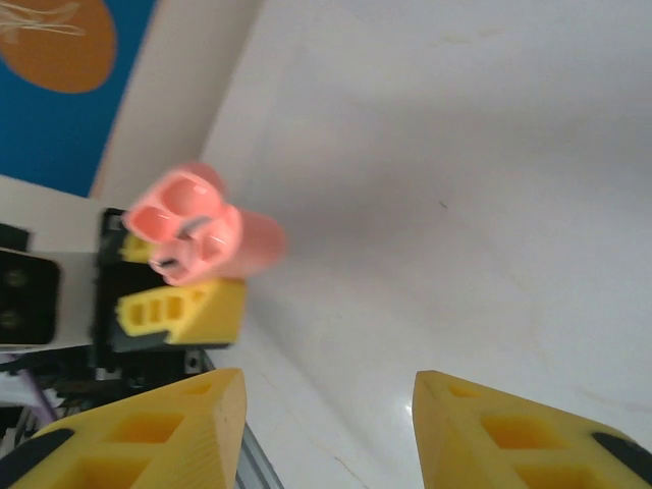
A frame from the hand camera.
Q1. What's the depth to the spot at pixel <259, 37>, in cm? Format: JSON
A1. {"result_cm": 62.0}

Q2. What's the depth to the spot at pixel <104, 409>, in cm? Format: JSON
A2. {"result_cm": 7.0}

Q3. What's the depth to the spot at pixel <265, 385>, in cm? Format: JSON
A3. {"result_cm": 40.7}

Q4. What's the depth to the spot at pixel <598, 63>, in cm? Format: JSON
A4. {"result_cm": 24.2}

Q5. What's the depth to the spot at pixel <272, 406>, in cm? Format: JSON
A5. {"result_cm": 39.1}

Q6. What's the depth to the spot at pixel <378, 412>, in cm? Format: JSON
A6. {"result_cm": 29.9}

